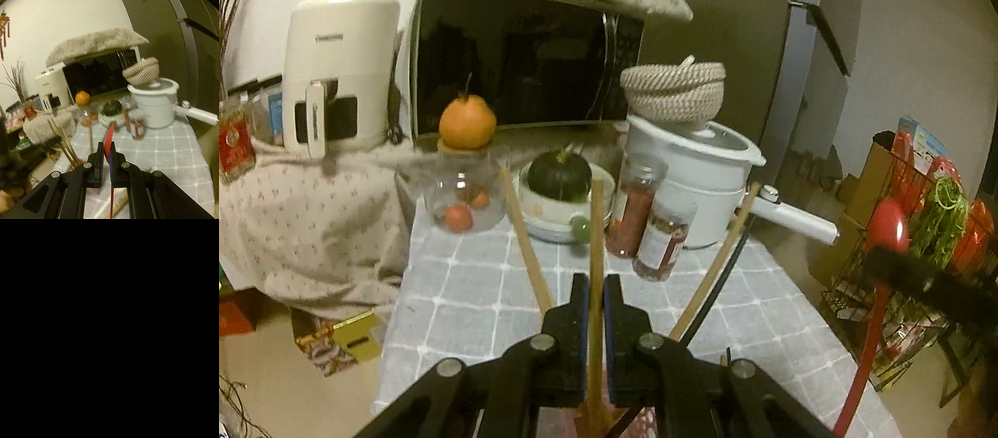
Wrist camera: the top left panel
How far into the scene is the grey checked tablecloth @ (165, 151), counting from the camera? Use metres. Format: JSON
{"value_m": 0.310}
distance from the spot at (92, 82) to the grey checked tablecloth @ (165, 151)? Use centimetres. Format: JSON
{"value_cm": 50.6}
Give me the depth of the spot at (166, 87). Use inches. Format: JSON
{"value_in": 15.0}
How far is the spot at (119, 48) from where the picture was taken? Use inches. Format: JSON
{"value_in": 20.8}
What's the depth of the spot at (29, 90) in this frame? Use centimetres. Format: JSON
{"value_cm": 78.0}
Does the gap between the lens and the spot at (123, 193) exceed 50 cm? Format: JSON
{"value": false}
